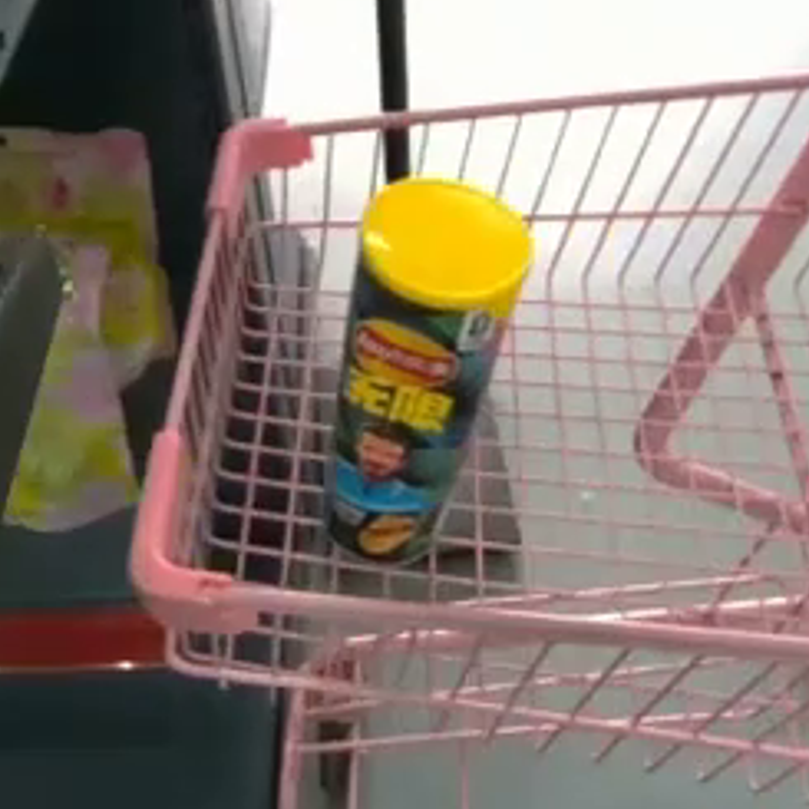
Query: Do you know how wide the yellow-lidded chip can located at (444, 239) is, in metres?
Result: Something like 0.06 m.
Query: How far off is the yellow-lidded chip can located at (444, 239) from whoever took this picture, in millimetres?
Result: The depth is 432 mm.
